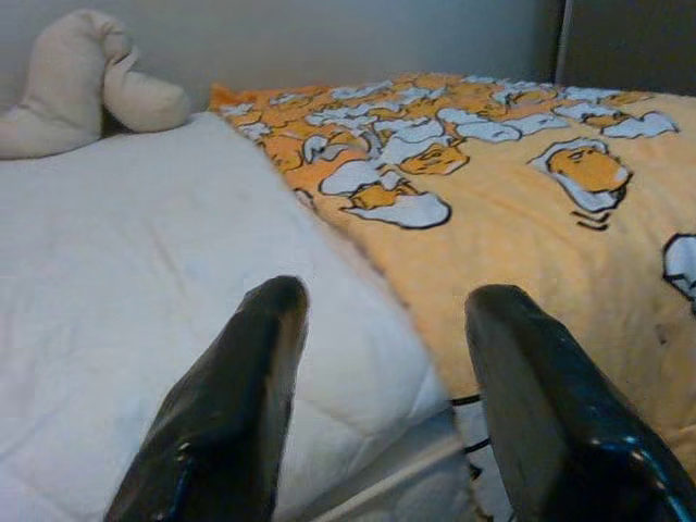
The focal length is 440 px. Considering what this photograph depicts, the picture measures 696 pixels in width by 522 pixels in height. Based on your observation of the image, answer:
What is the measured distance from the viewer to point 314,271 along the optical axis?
19.47 inches

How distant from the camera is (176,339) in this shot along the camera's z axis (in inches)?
16.36

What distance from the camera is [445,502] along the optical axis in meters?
0.41

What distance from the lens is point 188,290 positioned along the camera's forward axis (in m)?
0.48

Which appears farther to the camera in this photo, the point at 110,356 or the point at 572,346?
the point at 110,356

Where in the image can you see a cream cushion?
(92, 91)

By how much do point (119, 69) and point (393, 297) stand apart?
1.18m

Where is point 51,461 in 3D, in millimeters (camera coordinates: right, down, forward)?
(-214, 144, 316)

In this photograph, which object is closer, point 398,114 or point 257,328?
point 257,328

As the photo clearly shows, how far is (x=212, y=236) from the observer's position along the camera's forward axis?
23.40 inches

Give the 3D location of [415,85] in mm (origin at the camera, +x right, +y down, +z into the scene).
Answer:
(203, -545, 1372)

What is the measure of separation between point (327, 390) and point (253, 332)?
0.31m

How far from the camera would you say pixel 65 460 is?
316 millimetres

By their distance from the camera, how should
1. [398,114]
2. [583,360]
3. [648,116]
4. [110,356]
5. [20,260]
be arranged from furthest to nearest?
[398,114] > [648,116] > [20,260] > [110,356] > [583,360]

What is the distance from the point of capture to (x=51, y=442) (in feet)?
1.08

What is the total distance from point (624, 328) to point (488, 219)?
178 millimetres

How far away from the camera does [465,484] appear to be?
0.41 meters

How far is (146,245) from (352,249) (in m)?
0.28
